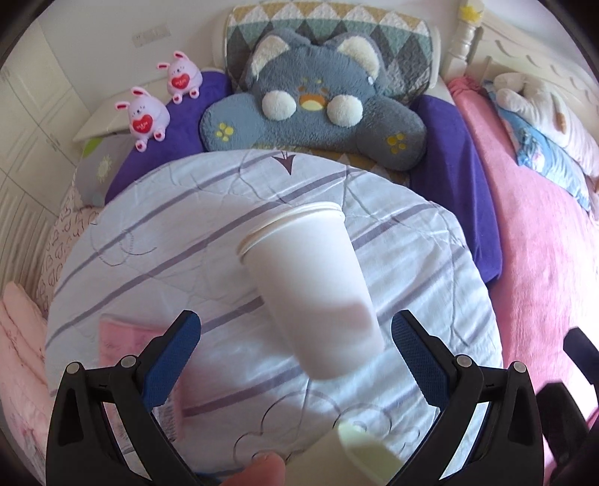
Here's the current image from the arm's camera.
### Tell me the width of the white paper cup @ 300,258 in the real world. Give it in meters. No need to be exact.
0.06 m

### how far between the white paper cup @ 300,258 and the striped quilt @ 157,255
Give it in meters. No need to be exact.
0.15 m

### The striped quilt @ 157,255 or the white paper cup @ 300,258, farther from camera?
the striped quilt

